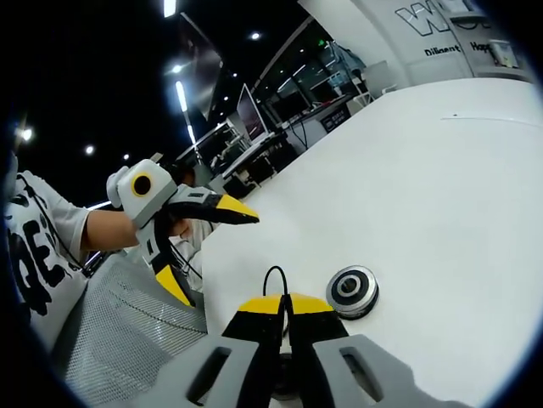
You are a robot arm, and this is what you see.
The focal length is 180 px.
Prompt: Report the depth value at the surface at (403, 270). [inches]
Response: ~4.6 inches

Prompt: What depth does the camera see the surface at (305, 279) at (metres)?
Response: ~0.180 metres

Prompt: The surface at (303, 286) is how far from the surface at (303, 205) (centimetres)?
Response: ~17.0 centimetres

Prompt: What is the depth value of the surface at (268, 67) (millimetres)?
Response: ~3177 millimetres

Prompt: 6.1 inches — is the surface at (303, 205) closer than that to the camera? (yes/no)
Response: No

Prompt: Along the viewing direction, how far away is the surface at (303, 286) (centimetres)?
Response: ~17.3 centimetres

